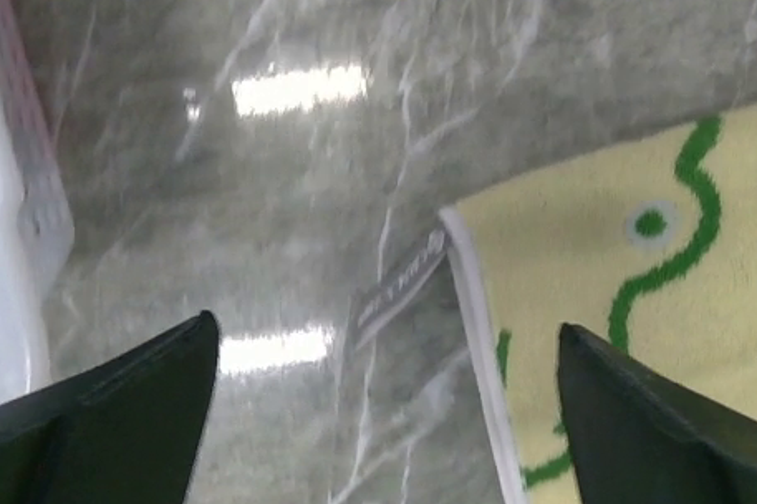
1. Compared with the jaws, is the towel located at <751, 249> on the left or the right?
right
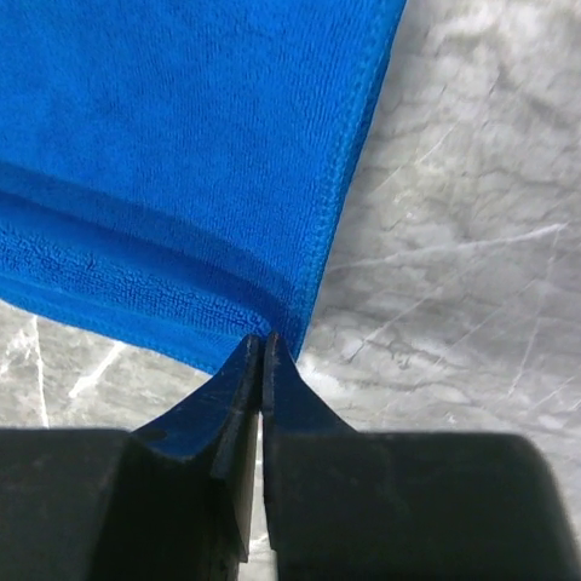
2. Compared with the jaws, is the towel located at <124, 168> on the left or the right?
left
